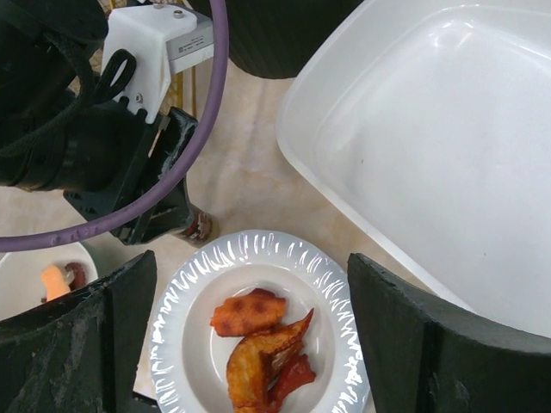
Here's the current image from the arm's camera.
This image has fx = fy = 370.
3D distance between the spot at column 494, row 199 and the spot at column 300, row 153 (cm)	18.3
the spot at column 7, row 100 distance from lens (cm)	14.9
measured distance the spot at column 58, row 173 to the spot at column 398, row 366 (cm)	19.6
